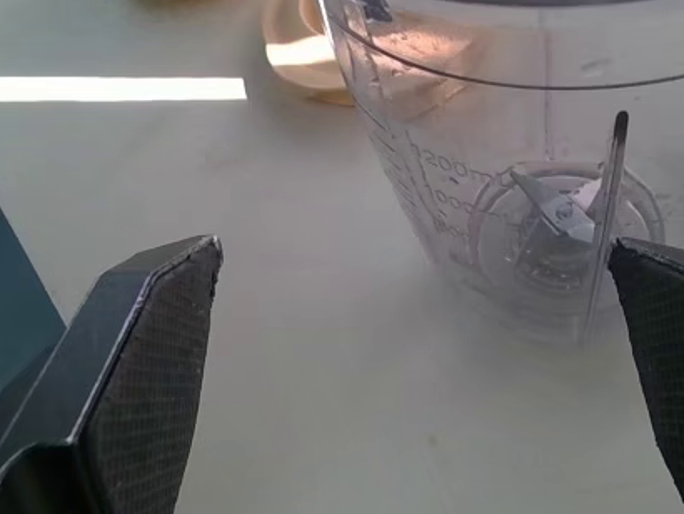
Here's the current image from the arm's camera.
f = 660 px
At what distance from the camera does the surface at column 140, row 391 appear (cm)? about 6.9 cm
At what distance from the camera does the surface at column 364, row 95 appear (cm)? about 14.9 cm
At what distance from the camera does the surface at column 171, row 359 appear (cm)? about 7.9 cm
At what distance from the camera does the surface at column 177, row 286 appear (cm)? about 8.1 cm
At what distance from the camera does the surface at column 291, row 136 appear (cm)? about 34.3 cm
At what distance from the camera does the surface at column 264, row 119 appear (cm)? about 35.4 cm
